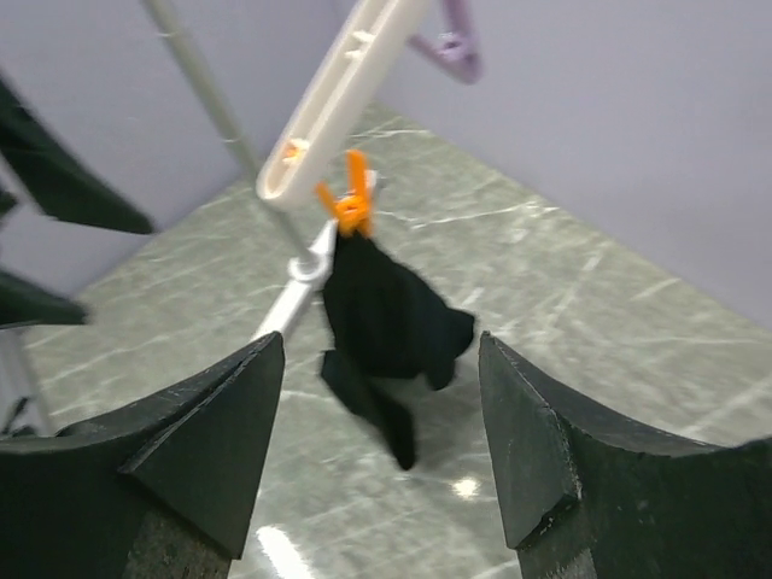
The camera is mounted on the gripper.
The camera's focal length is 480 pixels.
Is the orange clip at (352, 211) less than 20 centimeters away from the gripper tips or not? (yes/no)
Answer:
Yes
How much more must the gripper move forward for its fingers to be level with the fabric at (395, 331) in centimeters?
Answer:
12.3 centimeters
From where this photo was taken, how far away is the purple clip at (456, 54) in centimeters?
Answer:
22.6 centimeters
Tell me if the tool tip is pointed at the purple clip at (456, 54) with no more than 3 centimeters of miss. (yes/no)
Answer:
No
left/right distance from the fingertips to the fabric at (395, 331)
Use centimeters.
Answer:
Right: 0.4 centimeters
